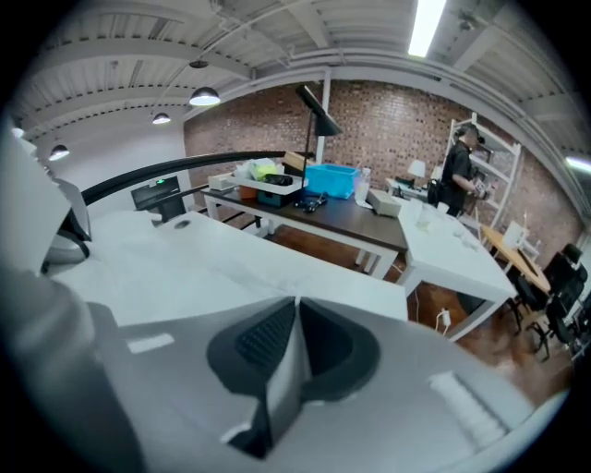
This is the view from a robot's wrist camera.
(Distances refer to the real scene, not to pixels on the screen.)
Q1. Checking: how far is the spot at x=381, y=236 from the spot at x=399, y=304?
A1. 0.279m.

Q2. Could you estimate how far the spot at x=245, y=166 is from the camera?
A2. 0.648m.

Q3. Can you tell how far the spot at x=381, y=236 is from the camera?
A3. 0.452m.

Q4. Tell which is farther away: the spot at x=283, y=209 or the spot at x=270, y=287.
A4. The spot at x=283, y=209.

Q5. Which is closer: the spot at x=243, y=141, the spot at x=399, y=304?
A5. The spot at x=399, y=304.

Q6. what is distance of the spot at x=303, y=118 to the camera
A6. 2.211m.

